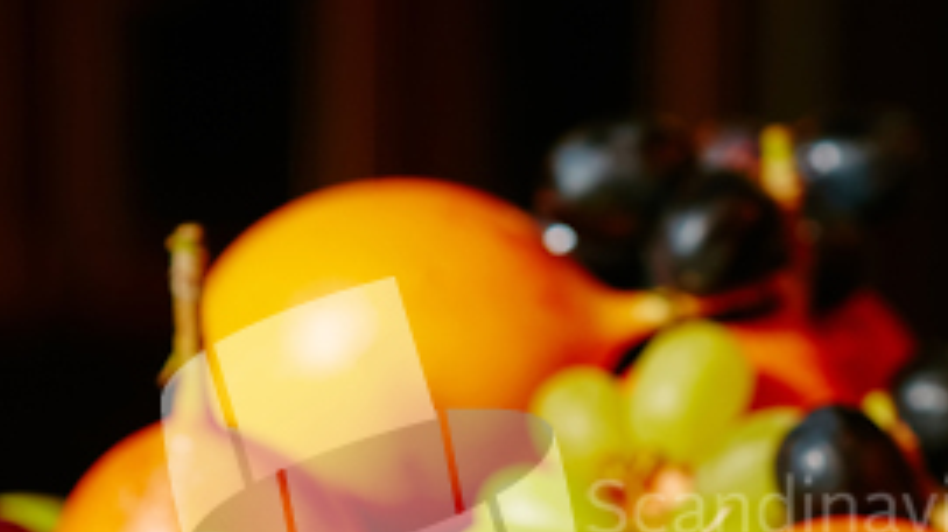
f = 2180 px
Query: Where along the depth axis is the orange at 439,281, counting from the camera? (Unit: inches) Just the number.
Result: 15.9
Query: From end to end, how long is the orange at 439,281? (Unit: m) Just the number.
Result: 0.080
